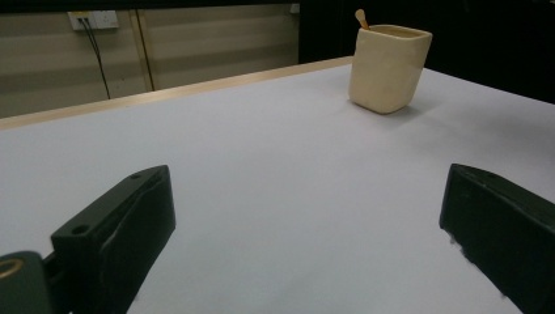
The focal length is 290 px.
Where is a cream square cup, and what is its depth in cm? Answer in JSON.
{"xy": [392, 46], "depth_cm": 36.9}
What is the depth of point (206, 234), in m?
0.229
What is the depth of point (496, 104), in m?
0.477
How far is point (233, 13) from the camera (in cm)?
153.5
